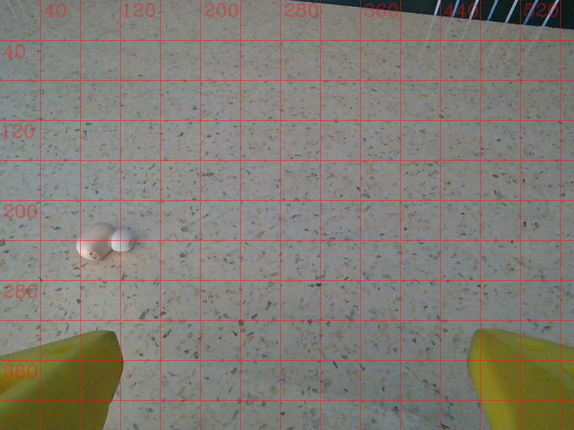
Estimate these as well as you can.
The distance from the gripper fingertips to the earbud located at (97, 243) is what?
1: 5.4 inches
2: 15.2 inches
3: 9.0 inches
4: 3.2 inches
1
